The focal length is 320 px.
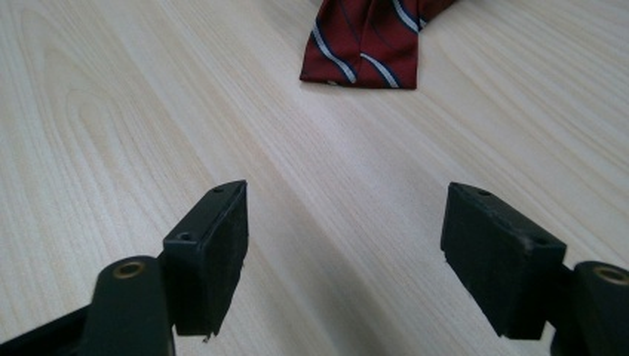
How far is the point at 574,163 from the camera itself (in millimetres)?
158

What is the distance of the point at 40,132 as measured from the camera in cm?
16.8

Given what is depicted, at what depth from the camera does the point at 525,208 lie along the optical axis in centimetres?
14.7

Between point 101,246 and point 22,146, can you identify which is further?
point 22,146

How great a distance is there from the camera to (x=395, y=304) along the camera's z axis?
13.2 cm

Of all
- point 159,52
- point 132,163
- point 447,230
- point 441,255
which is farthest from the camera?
point 159,52

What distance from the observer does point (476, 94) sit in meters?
0.17

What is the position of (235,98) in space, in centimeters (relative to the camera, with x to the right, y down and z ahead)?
(-4.3, -4.3, 17.4)

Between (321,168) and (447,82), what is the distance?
8.8 centimetres

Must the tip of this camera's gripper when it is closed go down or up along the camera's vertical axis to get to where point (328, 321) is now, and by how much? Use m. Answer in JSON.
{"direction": "down", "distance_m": 0.051}

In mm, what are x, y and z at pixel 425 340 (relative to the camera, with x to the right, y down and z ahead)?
(44, 64, 126)

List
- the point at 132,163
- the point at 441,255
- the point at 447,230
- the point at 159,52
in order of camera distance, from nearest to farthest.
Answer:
the point at 447,230, the point at 441,255, the point at 132,163, the point at 159,52

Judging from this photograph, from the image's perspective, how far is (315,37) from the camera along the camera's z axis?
0.579 ft

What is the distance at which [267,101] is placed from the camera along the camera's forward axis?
0.17 metres

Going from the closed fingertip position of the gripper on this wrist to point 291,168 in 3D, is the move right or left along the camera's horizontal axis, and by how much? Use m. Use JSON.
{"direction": "left", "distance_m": 0.020}

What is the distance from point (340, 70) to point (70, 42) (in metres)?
0.16

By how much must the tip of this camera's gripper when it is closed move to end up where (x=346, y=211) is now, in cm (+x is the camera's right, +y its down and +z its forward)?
(0.6, 0.9, 3.6)

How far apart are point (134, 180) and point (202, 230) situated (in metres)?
0.11

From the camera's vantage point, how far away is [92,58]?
18.8 cm

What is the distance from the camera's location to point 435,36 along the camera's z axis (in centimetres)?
19.2

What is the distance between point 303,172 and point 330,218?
0.03 m

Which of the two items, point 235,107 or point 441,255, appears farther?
point 235,107

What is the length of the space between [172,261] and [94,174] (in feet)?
0.41

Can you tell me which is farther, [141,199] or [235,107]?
[235,107]

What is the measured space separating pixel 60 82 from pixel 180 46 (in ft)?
0.23

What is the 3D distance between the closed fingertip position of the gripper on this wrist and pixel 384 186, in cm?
4.7

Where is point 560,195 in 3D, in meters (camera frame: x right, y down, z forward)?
(0.115, 0.008, 0.150)
